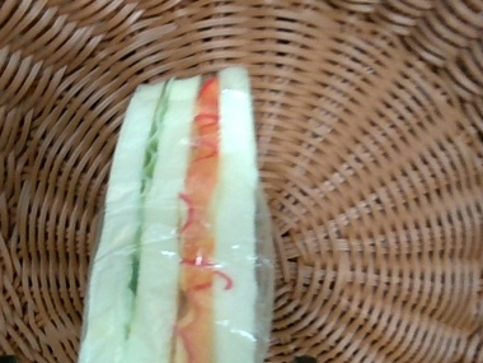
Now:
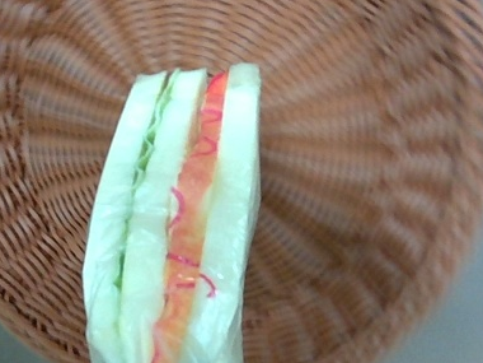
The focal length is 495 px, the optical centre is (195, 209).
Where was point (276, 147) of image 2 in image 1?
[351, 293]
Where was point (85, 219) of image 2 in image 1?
[79, 313]
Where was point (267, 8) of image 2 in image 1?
[389, 128]
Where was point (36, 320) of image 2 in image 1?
out of view
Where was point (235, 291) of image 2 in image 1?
moved
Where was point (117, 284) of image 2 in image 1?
moved
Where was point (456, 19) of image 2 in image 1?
out of view
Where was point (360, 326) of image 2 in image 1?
out of view
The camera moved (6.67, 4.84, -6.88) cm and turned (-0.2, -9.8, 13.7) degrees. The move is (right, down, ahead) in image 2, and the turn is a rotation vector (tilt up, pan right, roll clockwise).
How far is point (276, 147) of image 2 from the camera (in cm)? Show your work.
In image 1: (351, 293)
Lens distortion: small
Without the rotation = (351, 293) rotated by (0.2, 9.8, -13.7) degrees = (467, 245)
Disparity in x = 467 - 276 = 191 px
Pixels from centre = 467 - 195 = 272 px
Depth = (focal length × move right - pixels from centre × move ahead) / disparity = (495 × 6.67 - 272 × (-6.88)) / 191 = (3301.65 - (-1871.36)) / 191 = 5173.01 / 191 = 27.1 cm
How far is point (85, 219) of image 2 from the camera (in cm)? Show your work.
In image 1: (79, 313)
Lens distortion: small
Without the rotation = (79, 313) rotated by (0.2, 9.8, -13.7) degrees = (192, 323)
Disparity in x = 192 - 85 = 107 px
Pixels from centre = 192 - 195 = -3 px
Depth = (focal length × move right - pixels from centre × move ahead) / disparity = (495 × 6.67 - (-3) × (-6.88)) / 107 = (3301.65 - 20.64) / 107 = 3281.01 / 107 = 30.7 cm
